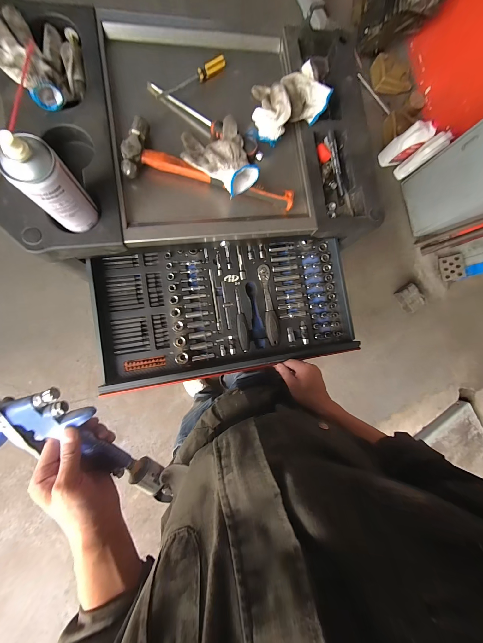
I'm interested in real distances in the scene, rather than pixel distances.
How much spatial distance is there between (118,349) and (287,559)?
467mm

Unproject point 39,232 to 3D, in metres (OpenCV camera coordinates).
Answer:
(-0.341, -0.150, 0.391)

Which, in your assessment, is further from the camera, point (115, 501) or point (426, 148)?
point (426, 148)

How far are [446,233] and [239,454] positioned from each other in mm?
2074

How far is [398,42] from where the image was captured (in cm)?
159.5

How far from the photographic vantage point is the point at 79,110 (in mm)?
411

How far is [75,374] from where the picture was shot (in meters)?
1.297

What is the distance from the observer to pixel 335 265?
0.580 meters

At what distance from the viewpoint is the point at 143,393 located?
1.355 metres

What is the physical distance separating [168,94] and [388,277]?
1680mm

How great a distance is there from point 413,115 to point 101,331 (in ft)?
7.925

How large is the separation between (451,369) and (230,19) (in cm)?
284.6

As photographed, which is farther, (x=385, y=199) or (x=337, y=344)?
(x=385, y=199)

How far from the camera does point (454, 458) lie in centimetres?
161.0

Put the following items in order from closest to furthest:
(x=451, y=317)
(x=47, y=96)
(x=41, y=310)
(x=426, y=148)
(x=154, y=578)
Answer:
(x=154, y=578) → (x=47, y=96) → (x=41, y=310) → (x=426, y=148) → (x=451, y=317)

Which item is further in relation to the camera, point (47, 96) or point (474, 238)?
point (474, 238)

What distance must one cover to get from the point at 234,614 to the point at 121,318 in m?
0.482

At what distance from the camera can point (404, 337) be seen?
1.586m

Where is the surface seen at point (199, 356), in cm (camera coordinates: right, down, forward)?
(-9.4, 8.0, 52.2)

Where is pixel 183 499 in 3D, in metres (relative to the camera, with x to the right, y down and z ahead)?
(-0.067, 0.203, 0.265)

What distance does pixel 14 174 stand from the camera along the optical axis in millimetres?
280

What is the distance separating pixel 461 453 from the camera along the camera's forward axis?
161.6 cm

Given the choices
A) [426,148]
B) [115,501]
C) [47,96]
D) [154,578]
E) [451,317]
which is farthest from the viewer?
[451,317]
